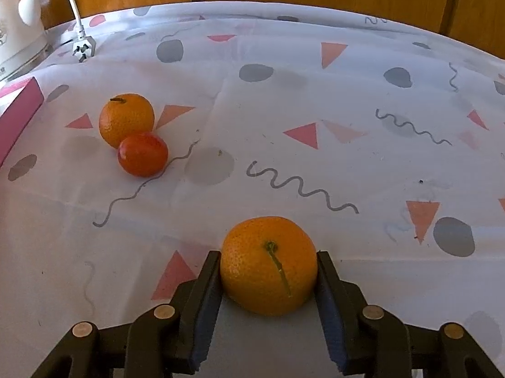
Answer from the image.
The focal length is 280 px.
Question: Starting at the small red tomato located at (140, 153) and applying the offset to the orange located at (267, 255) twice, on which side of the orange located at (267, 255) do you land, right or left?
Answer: right

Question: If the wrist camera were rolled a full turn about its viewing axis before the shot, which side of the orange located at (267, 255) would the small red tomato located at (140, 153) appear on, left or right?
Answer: left

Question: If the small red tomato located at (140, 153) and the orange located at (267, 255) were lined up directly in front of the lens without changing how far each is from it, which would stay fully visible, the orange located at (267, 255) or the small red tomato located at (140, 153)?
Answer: the orange

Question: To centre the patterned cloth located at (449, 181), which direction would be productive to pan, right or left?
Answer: right

